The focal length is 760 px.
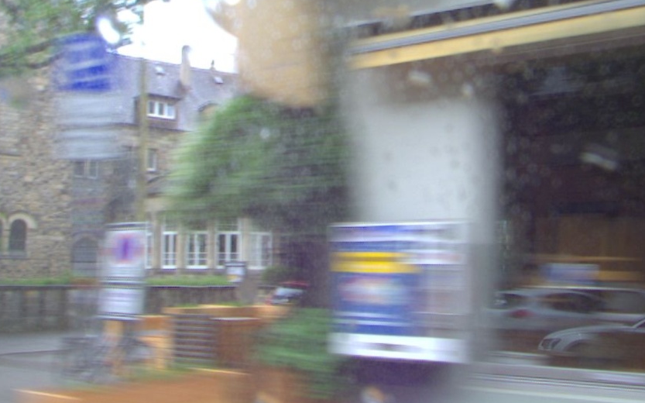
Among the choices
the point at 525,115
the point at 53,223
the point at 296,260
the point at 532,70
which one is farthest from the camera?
the point at 53,223

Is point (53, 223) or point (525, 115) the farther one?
point (53, 223)

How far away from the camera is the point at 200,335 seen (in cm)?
1054

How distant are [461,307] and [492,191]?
3.25 ft

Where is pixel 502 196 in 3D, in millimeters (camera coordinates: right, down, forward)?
(1498, -37, 6335)

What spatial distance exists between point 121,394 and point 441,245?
580 centimetres

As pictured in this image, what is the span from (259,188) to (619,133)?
7.14 meters

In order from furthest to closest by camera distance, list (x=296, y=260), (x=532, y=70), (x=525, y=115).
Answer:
(x=525, y=115), (x=296, y=260), (x=532, y=70)

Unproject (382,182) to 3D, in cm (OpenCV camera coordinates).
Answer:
(50, -15, 636)

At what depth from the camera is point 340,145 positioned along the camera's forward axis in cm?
634

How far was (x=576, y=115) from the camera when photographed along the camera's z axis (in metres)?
12.0

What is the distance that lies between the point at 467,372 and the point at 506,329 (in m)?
0.54

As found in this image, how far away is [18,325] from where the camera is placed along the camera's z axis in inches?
751

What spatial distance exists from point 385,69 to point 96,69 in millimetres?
2317

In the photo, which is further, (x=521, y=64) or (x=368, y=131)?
(x=368, y=131)

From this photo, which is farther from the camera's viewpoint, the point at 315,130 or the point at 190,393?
the point at 190,393

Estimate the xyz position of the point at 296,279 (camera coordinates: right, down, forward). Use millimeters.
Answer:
(-268, 801, 8042)

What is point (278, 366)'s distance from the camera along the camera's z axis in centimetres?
607

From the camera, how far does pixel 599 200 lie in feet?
49.8

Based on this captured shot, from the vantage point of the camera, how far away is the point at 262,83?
585cm

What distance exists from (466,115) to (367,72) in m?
0.97

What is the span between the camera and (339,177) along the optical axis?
642 cm

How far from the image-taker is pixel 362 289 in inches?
234
